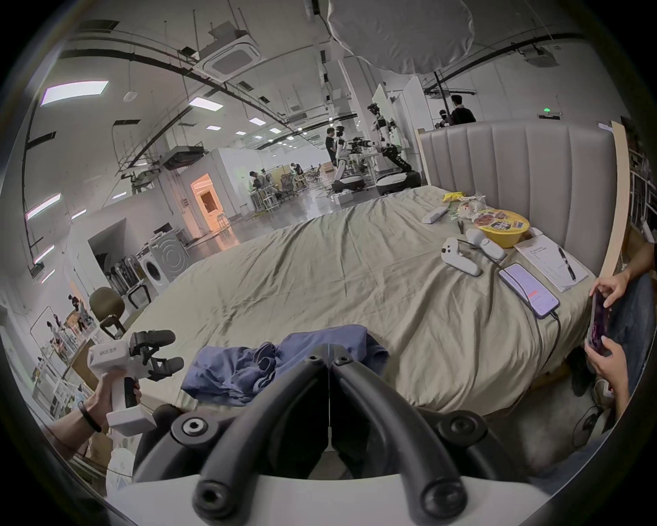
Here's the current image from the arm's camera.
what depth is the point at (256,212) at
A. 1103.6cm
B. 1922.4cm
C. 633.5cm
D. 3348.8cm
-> C.
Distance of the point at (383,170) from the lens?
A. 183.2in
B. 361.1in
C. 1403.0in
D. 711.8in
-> A.
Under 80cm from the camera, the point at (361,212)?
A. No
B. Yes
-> A.
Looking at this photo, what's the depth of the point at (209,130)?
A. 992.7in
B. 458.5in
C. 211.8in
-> C.
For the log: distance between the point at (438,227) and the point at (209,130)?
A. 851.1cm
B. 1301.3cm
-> A.
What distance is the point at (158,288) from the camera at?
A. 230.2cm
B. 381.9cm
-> A.
